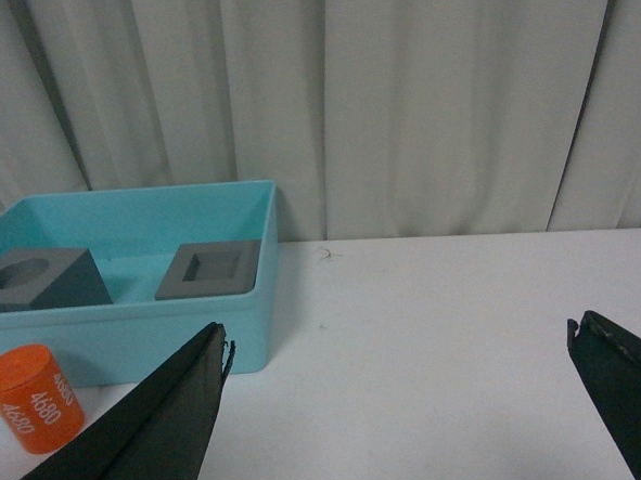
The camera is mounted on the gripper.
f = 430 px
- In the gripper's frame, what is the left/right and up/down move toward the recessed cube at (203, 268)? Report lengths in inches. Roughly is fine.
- Move the gripper 6 inches left and 7 inches down.
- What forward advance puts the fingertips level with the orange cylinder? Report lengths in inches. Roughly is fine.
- Approximately 5 inches.
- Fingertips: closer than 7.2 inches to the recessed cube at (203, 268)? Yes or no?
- no
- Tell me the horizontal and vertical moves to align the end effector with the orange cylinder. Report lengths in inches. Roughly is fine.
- Move 10 inches left and 9 inches down.
